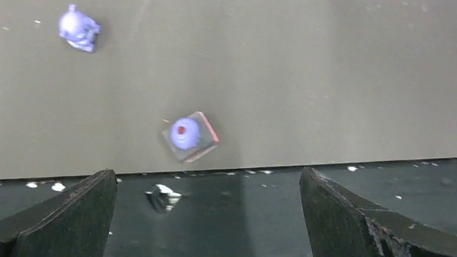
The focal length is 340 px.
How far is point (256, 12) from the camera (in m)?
0.223
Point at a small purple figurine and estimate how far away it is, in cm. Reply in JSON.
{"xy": [79, 29], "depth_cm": 20.3}
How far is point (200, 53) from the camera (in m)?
0.222
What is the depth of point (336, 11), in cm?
22.2
